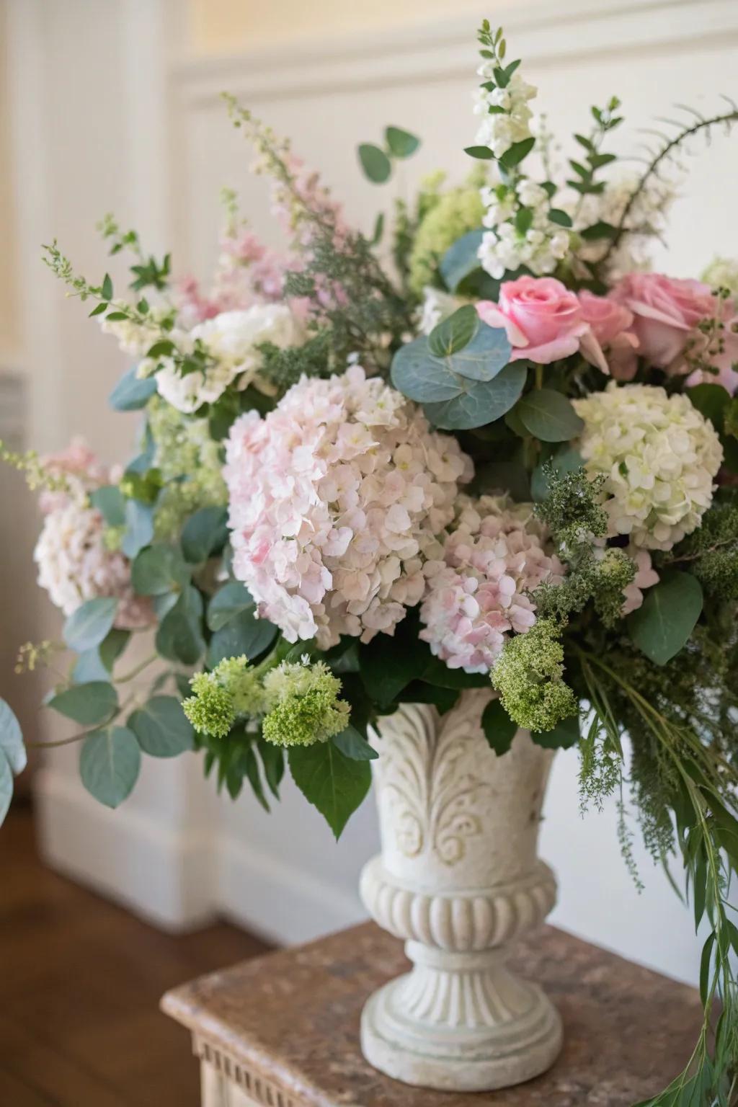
Q1. I need the length of the white stone urn vase at x=457, y=901.
A1. approx. 0.28 meters

Q2. Quick check: the pink hydrangea bloom at x=339, y=506 wider than 0.4 meters?
A2. no

Q3. how long is the chartreuse flower cluster at x=269, y=701 actually, not in the image
A3. approx. 0.10 meters

Q4. Which object lies further away from the lens, the chartreuse flower cluster at x=269, y=701 or the vase pedestal foot at x=459, y=1024?
A4. the vase pedestal foot

Q5. Okay, and how long is the vase pedestal foot at x=459, y=1024?
A5. approx. 0.14 meters

Q6. depth of the white hydrangea bloom at x=648, y=460
A6. approx. 1.19 meters

